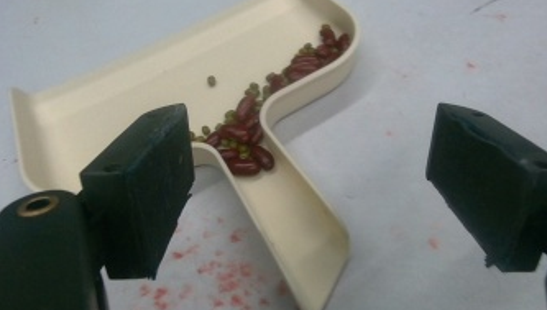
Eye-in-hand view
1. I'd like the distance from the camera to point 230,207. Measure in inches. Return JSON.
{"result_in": 6.2}
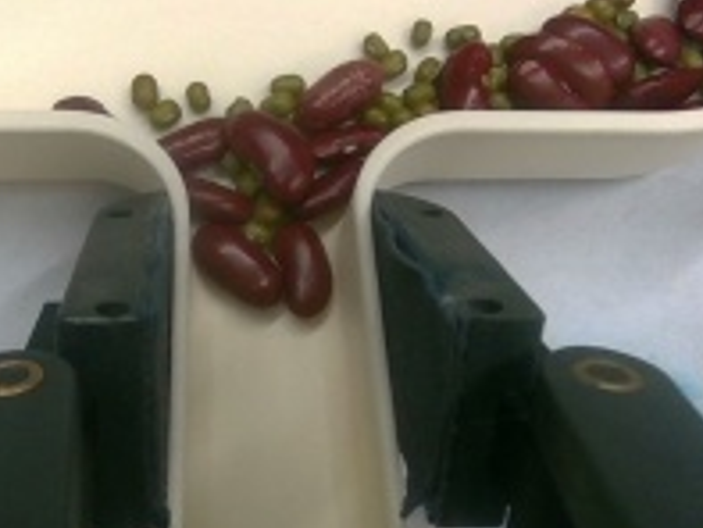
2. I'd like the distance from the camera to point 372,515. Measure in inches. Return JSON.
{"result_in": 3.8}
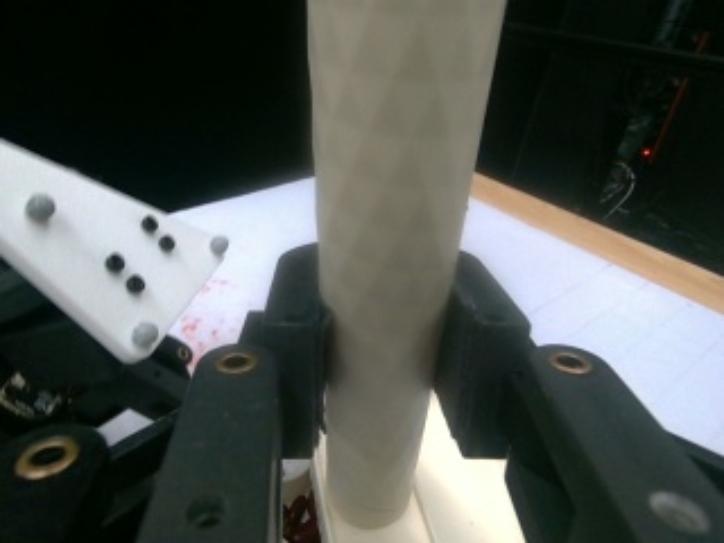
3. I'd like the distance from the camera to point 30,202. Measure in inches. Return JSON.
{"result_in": 4.0}
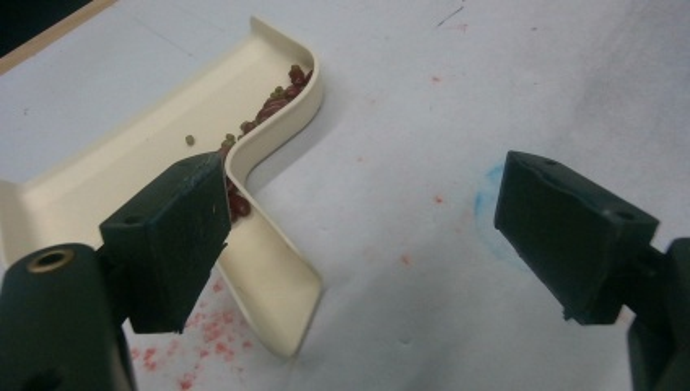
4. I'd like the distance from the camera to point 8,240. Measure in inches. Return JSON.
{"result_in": 7.0}
